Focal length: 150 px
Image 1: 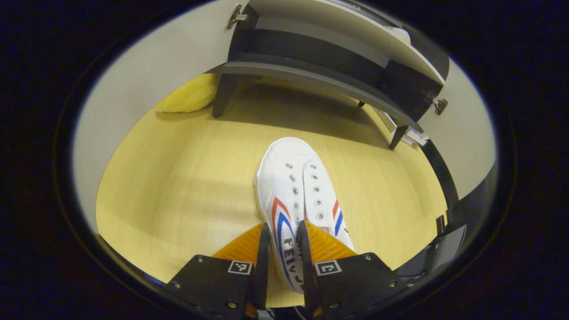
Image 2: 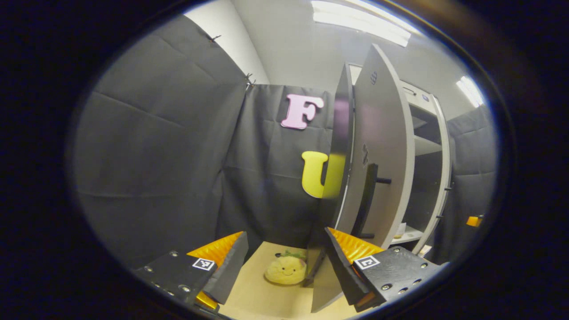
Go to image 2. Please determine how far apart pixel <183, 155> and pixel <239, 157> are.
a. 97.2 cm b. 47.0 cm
b. 47.0 cm
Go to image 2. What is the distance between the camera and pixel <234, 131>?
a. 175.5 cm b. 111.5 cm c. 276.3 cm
b. 111.5 cm
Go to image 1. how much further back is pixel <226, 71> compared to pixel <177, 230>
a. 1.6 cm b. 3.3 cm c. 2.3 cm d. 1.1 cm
b. 3.3 cm
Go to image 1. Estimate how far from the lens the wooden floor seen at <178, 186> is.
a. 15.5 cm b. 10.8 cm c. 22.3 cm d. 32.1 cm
a. 15.5 cm
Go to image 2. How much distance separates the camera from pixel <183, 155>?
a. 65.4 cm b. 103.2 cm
a. 65.4 cm
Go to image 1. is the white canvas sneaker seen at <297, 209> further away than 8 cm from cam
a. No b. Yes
b. Yes
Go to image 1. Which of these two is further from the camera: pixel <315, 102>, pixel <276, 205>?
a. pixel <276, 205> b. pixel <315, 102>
b. pixel <315, 102>
